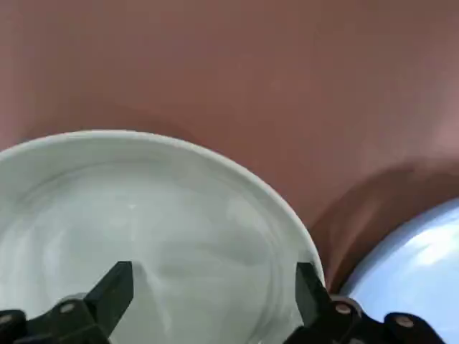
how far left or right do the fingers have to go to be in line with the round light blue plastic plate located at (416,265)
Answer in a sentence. The TCP must translate sideways to align with the round light blue plastic plate located at (416,265), by 119 millimetres to the right.
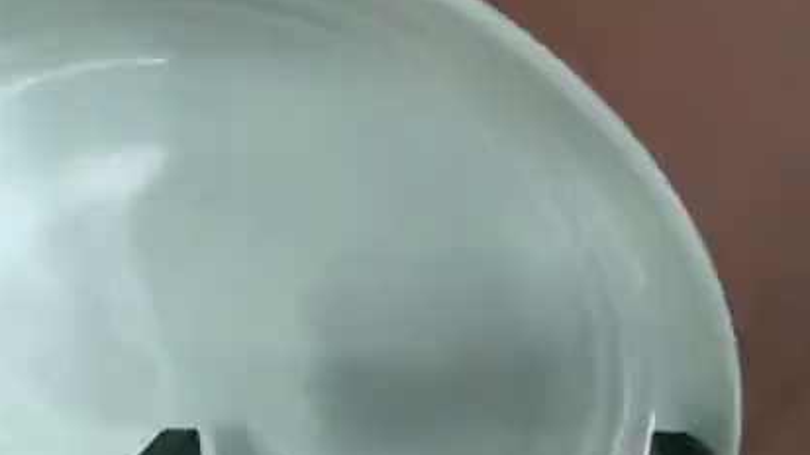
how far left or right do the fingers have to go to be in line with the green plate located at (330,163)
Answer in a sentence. The TCP must translate sideways to align with the green plate located at (330,163), by 16 millimetres to the left.
